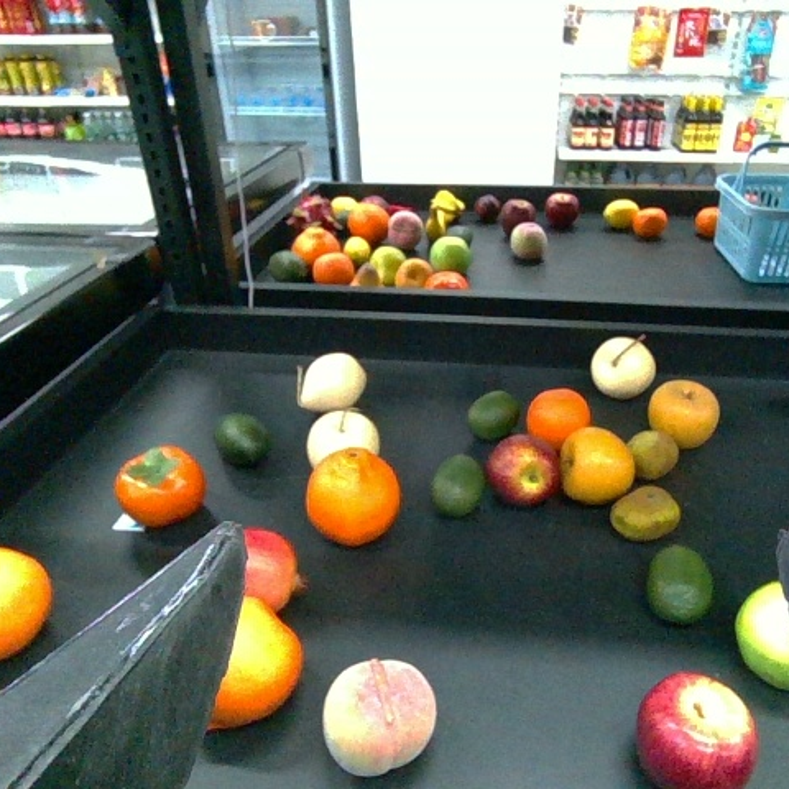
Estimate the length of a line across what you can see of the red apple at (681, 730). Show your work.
True size ≈ 8.3 cm
Opposite edges: (636, 730), (755, 730)
Apparent size = 755 − 636 = 119 px
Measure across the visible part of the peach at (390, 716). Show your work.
True size ≈ 8.4 cm
Opposite edges: (325, 721), (436, 713)
Apparent size = √((436 − 325)² + (721 − 713)²) = 111 px
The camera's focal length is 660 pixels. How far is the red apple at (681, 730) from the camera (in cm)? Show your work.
Depth = focal length × true size ÷ apparent size = 660 × 8.3 ÷ 119 = 46.0 cm
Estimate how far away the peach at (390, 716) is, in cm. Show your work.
Depth = focal length × true size ÷ apparent size = 660 × 8.4 ÷ 111 = 49.9 cm
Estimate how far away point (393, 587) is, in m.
0.665
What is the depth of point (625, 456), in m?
0.764
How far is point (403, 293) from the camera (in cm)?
123.6
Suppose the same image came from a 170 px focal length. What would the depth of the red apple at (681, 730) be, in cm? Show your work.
Depth = focal length × true size ÷ apparent size = 170 × 8.3 ÷ 119 = 11.9 cm
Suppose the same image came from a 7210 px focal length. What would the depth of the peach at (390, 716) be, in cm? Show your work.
Depth = focal length × true size ÷ apparent size = 7210 × 8.4 ÷ 111 = 545.6 cm
